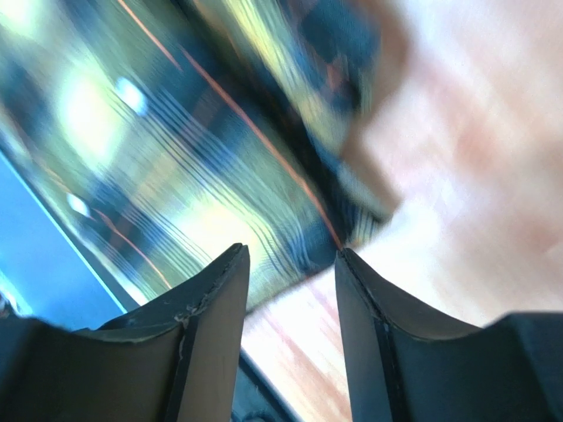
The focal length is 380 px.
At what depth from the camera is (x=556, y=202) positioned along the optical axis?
15.4 cm

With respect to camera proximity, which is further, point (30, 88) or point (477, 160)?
point (30, 88)

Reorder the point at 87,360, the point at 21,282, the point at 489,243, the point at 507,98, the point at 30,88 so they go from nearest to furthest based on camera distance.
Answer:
the point at 87,360 < the point at 507,98 < the point at 489,243 < the point at 30,88 < the point at 21,282

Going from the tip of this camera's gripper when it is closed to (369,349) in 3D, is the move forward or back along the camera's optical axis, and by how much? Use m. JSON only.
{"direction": "back", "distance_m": 0.076}

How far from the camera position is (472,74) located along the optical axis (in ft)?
0.502

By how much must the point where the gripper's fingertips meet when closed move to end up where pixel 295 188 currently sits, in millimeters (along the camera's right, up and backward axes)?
(4, 28, -39)

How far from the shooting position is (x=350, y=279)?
0.103 meters

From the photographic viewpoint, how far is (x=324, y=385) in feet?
0.975

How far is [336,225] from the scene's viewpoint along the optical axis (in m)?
0.197

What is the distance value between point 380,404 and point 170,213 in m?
0.180

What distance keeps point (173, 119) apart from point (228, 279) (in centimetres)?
12.0

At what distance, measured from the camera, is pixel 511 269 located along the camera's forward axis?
177 mm

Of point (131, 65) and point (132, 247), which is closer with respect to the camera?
point (131, 65)

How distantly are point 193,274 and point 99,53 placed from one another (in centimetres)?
13.5

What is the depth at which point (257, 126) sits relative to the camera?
0.184 metres

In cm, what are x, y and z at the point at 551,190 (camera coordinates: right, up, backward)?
(11.3, 0.8, -15.4)

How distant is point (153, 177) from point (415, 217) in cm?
14.5

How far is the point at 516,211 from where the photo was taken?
6.49 inches

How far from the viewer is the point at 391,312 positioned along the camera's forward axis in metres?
0.081

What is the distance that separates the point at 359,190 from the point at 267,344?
0.176 metres

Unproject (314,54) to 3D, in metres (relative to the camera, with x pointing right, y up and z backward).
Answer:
(0.015, 0.072, -0.174)

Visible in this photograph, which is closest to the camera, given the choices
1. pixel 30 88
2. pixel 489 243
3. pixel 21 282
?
pixel 489 243

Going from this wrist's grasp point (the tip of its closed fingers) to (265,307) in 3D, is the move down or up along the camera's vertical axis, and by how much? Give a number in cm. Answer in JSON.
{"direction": "down", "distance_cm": 5.9}

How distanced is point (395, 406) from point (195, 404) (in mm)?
37

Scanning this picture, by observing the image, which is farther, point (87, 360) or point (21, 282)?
point (21, 282)

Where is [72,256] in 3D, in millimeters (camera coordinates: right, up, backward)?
(-256, -56, -467)

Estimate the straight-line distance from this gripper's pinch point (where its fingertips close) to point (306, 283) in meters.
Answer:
0.117
